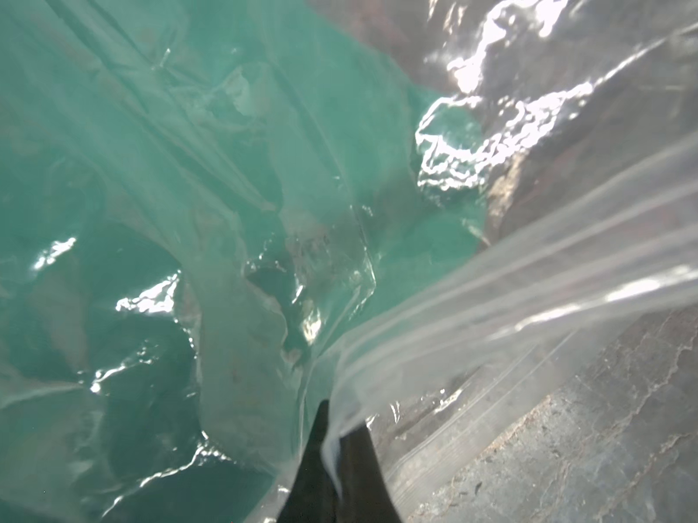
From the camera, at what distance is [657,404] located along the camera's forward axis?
0.20 meters

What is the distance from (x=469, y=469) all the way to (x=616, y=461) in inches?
3.65

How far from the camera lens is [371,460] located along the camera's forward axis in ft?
0.23

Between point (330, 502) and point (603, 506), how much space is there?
8.77 inches

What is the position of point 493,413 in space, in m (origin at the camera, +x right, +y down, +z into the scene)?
(0.094, 0.093, 0.199)

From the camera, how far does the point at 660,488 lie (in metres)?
0.19

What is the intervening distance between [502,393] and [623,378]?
0.08 metres

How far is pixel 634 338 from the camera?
213 millimetres

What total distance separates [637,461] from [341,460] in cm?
23.2

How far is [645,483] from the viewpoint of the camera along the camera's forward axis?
19.4 centimetres

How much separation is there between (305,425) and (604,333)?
21.1cm

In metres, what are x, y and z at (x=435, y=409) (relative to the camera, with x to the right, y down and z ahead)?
(0.056, 0.091, 0.198)

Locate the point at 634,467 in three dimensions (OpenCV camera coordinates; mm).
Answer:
(178, 121, 195)

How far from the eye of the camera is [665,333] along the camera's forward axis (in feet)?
0.70

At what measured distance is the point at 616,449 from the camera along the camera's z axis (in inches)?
7.77

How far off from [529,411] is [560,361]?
0.04 metres

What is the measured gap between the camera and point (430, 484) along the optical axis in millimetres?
189

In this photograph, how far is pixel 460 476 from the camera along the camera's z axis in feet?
0.62
